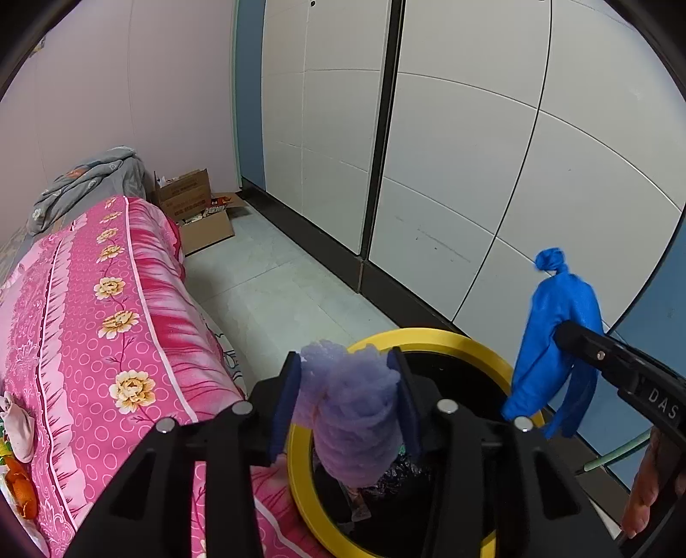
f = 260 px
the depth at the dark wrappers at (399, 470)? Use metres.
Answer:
Roughly 0.338 m from the viewpoint.
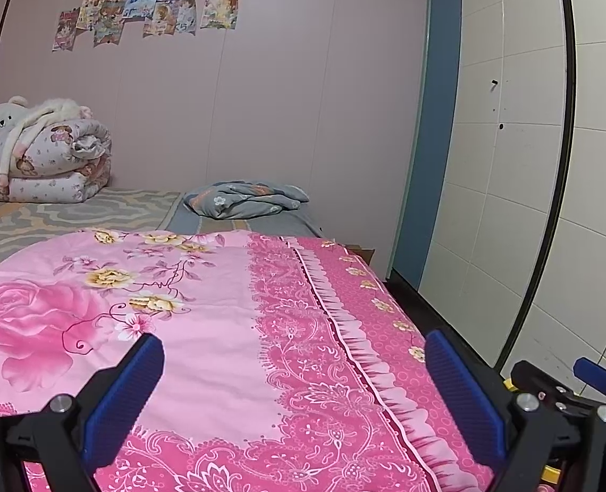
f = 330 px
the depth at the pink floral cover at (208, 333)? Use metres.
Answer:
Roughly 0.471 m from the viewpoint.
